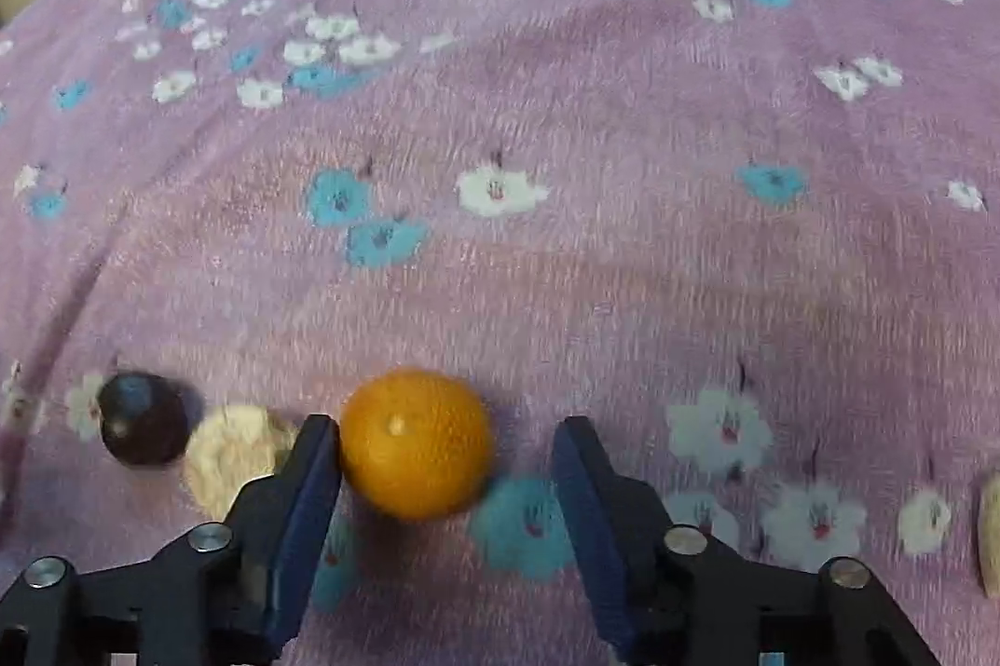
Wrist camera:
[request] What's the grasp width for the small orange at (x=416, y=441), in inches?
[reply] Approx. 1.2 inches.
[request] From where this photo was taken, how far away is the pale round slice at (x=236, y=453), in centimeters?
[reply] Approx. 11.9 centimeters.
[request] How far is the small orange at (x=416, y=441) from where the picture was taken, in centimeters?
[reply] Approx. 10.4 centimeters.
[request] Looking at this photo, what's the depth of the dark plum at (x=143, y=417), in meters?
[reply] Approx. 0.125 meters.
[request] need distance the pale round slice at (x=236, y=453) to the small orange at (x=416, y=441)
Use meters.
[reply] Approx. 0.045 meters.
